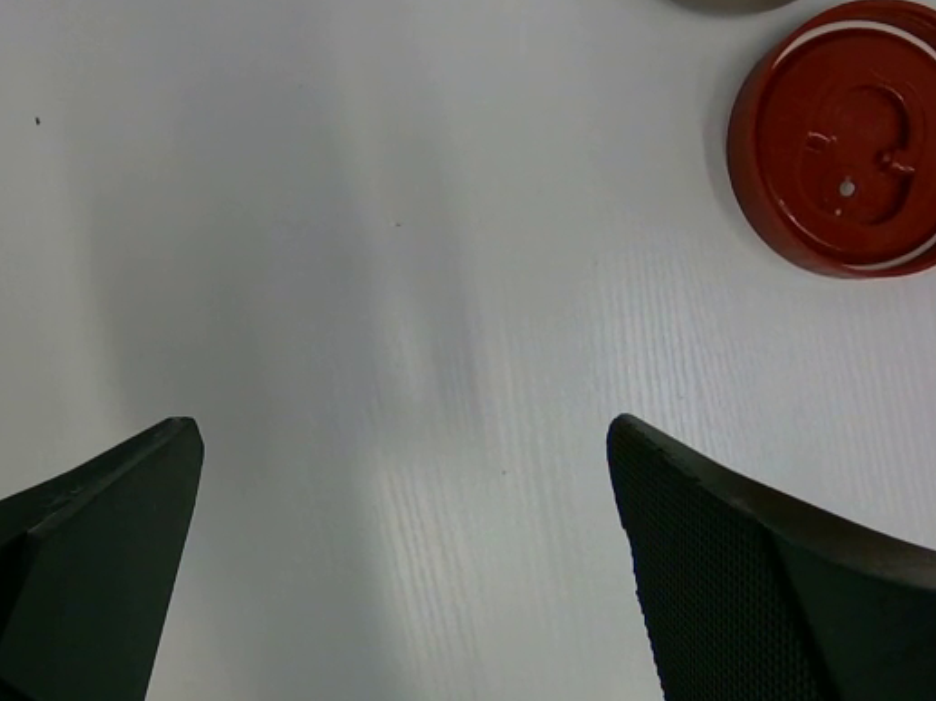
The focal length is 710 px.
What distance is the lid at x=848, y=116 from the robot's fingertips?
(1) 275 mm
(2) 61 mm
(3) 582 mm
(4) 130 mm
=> (1) 275 mm
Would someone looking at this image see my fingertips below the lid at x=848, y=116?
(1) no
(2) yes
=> (2) yes
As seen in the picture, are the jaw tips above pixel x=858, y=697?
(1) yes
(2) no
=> (1) yes
